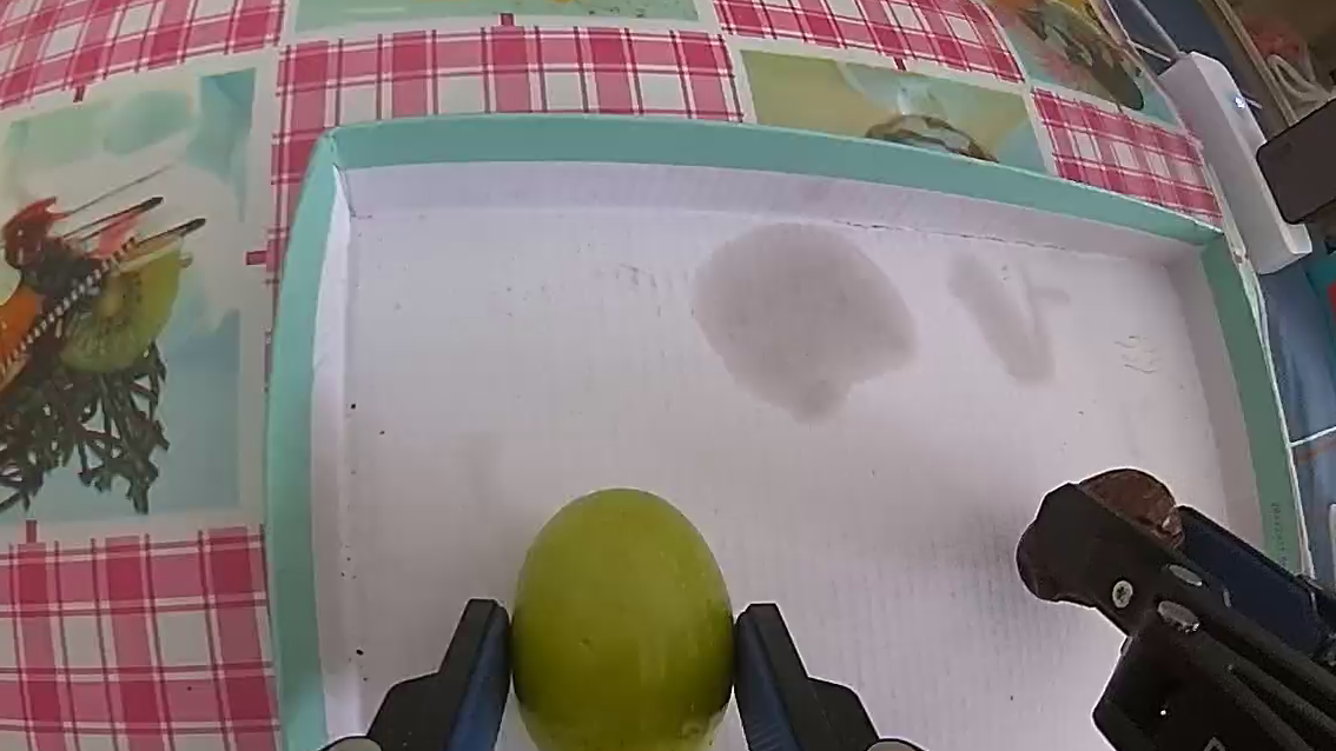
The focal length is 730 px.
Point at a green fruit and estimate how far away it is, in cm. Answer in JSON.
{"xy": [623, 612], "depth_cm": 10.3}
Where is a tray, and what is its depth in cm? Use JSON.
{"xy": [938, 337], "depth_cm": 17.5}
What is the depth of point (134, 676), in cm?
12.0
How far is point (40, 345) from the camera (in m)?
0.131
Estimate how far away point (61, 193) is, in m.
0.138
